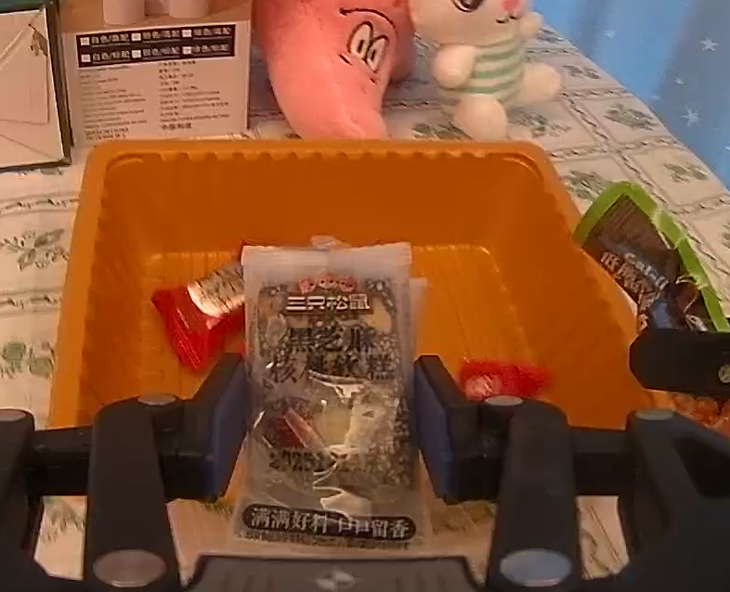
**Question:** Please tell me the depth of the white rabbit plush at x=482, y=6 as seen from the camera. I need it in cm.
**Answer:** ~46.5 cm

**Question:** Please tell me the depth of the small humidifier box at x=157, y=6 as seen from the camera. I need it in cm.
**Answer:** ~41.2 cm

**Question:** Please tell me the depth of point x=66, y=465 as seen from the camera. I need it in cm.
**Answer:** ~9.1 cm

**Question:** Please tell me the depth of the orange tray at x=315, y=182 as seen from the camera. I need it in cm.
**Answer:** ~39.5 cm

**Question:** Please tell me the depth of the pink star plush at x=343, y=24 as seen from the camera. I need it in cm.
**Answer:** ~47.5 cm

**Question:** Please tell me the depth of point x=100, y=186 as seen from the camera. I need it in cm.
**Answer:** ~33.9 cm

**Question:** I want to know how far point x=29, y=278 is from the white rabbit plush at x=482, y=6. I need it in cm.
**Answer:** ~36.0 cm

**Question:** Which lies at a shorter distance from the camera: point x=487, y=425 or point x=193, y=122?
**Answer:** point x=487, y=425

